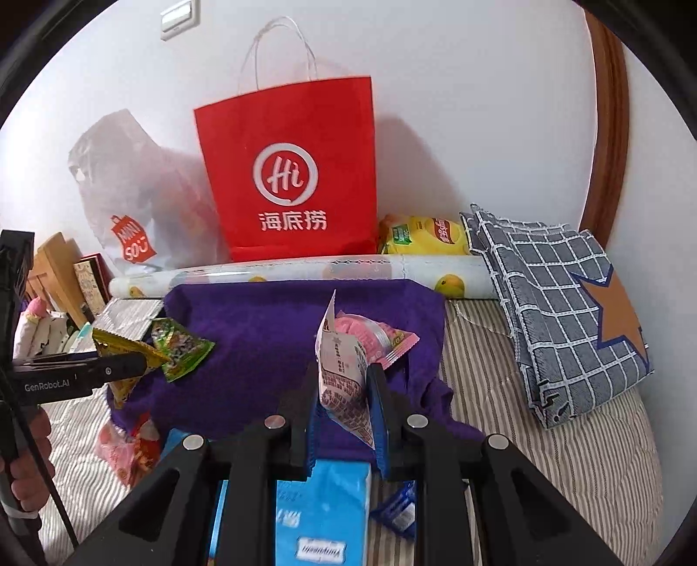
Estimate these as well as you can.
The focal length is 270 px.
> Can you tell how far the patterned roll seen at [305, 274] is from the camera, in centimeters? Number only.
33.0
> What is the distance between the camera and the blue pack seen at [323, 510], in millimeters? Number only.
121
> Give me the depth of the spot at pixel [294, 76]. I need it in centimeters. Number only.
30.4
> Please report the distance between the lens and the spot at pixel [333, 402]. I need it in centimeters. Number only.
10.2
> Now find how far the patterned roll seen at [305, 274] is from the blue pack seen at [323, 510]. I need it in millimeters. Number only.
262
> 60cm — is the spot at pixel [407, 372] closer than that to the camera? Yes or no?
yes
